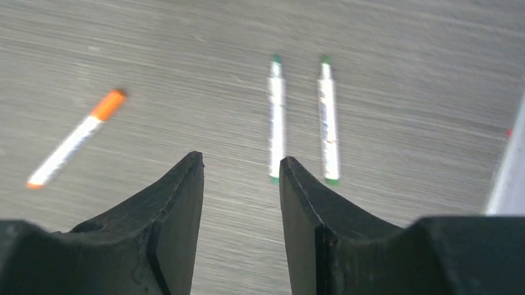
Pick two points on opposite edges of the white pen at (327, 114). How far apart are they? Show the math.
True size ≈ 11.2 cm
Edges: (324, 57), (332, 184)
Apparent size = √((332 − 324)² + (184 − 57)²) = 127 px
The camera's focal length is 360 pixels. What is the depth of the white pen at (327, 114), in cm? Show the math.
Distance = focal length × true size ÷ apparent size = 360 × 11.2 ÷ 127 = 31.7 cm
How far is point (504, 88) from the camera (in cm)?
30.3
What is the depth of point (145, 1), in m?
0.311
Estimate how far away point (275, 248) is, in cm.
32.8
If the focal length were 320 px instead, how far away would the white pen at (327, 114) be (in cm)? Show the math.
Distance = focal length × true size ÷ apparent size = 320 × 11.2 ÷ 127 = 28.2 cm
